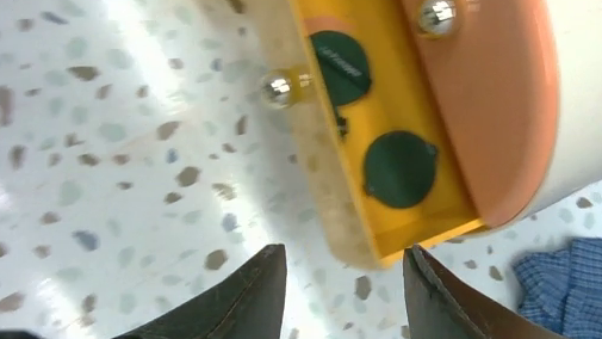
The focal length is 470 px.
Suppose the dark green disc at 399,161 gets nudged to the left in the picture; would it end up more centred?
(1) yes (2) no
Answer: 1
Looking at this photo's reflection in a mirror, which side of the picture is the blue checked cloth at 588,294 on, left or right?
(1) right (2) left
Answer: 2
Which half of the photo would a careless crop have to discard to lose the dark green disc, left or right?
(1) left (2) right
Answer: 2
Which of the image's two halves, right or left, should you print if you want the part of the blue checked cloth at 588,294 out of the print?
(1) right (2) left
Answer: 2
